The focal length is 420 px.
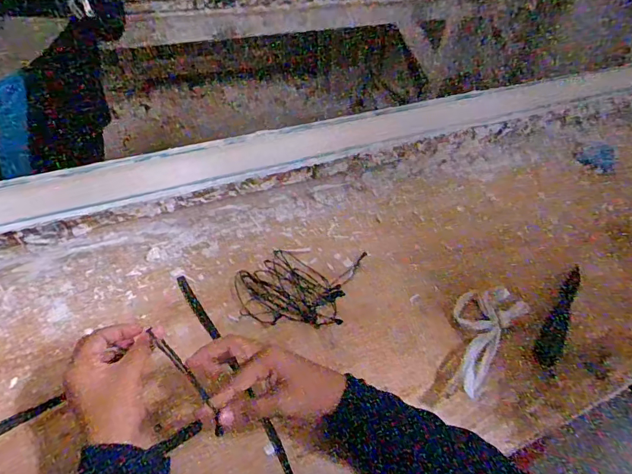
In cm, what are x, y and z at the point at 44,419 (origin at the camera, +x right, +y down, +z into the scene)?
(-27.9, 18.7, 42.9)

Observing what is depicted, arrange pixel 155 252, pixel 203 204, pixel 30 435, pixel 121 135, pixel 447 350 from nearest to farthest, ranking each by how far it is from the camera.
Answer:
pixel 30 435
pixel 447 350
pixel 155 252
pixel 203 204
pixel 121 135

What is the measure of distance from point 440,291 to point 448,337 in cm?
7.3

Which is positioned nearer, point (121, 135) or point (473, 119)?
point (473, 119)

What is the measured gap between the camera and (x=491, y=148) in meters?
0.831

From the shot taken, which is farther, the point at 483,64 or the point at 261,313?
the point at 483,64

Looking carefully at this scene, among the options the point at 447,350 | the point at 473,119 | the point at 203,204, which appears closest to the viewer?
the point at 447,350

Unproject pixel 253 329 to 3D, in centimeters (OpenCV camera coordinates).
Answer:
(-7.8, 11.5, 51.7)

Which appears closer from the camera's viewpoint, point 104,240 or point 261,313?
point 261,313

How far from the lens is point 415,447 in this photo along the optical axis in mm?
416

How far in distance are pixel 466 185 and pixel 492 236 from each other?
0.501ft

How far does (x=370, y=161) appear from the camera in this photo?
2.426 ft

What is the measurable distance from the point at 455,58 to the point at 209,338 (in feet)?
2.280

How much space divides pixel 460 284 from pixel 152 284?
0.420 meters

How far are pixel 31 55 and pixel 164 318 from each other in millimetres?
801

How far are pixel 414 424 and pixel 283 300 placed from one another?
0.217 meters

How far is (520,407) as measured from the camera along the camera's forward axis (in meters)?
0.476

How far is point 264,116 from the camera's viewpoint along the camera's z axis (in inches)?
42.40

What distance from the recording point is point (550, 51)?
611 mm

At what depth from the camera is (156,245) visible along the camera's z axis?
609mm

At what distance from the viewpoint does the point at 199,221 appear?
651 mm

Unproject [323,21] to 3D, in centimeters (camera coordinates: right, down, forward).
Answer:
(2.6, -75.5, 146.7)

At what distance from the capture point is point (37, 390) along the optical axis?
17.94 inches
